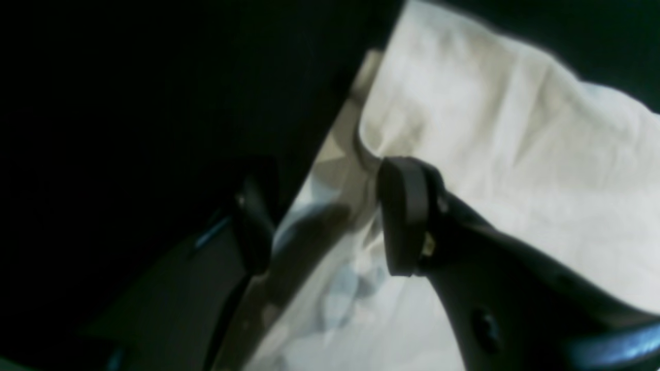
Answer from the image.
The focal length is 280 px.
<question>What is the distance between the camera and pixel column 593, row 50 (inches)?</question>
<answer>The camera is 5.7in from pixel column 593, row 50.</answer>
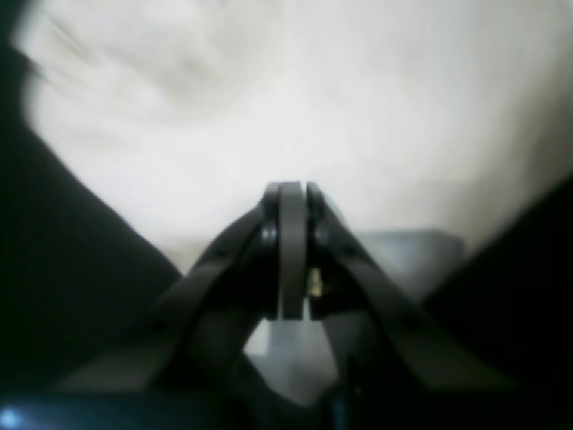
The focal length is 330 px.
<question>What is the distance between the camera and pixel column 269, row 26 (inches)?</question>
<answer>The camera is 5.3in from pixel column 269, row 26.</answer>
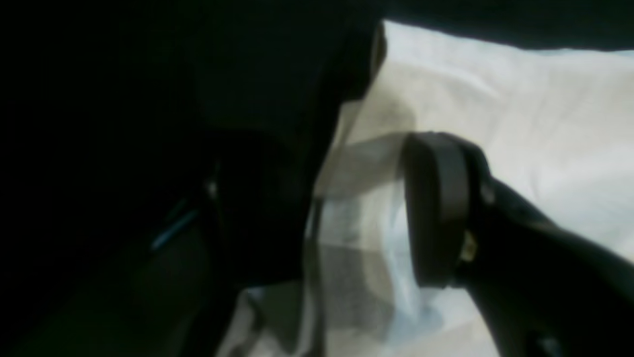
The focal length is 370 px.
<question>What is the distance between the camera and pixel column 440, row 89 (inches)?</question>
<answer>The camera is 4.2in from pixel column 440, row 89.</answer>
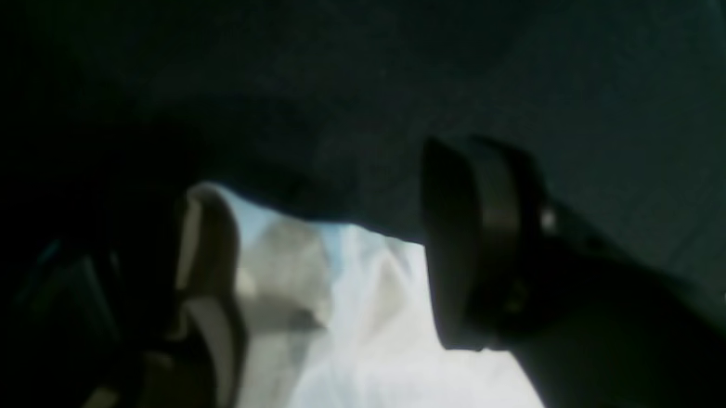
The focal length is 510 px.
<question>What is the distance between the camera and pixel column 682, row 40 (inches)?</question>
<answer>The camera is 10.5in from pixel column 682, row 40.</answer>
